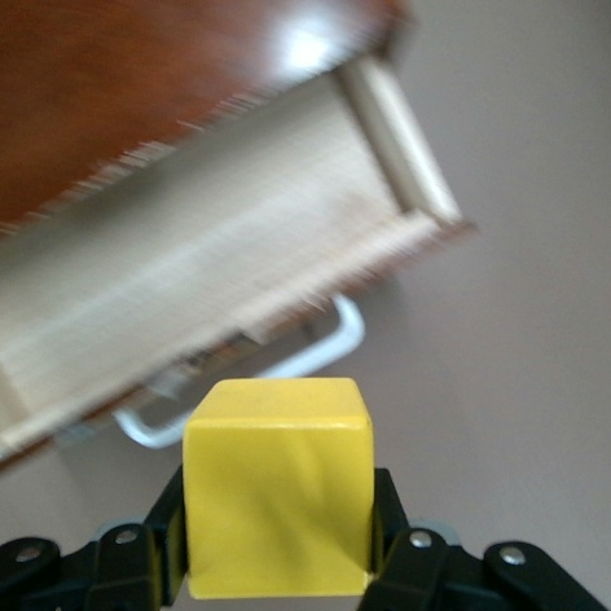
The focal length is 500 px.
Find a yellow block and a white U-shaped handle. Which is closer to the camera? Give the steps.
Yellow block: pixel (278, 466), depth ≈ 12.9 cm
White U-shaped handle: pixel (335, 346), depth ≈ 32.0 cm
Comparison: 12.9 < 32.0
Closer: yellow block
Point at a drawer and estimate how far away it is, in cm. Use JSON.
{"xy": [298, 201], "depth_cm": 33.9}
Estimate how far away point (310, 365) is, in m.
0.321
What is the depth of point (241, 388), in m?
0.165
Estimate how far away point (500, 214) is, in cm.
47.7
